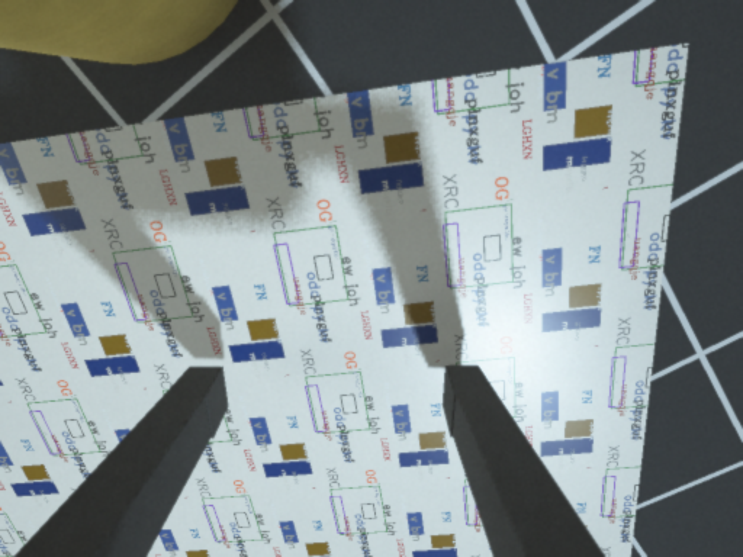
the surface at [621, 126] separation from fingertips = 10.7cm.
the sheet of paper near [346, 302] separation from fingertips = 2.6cm.
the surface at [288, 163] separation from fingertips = 6.7cm.
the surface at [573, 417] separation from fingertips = 8.3cm.
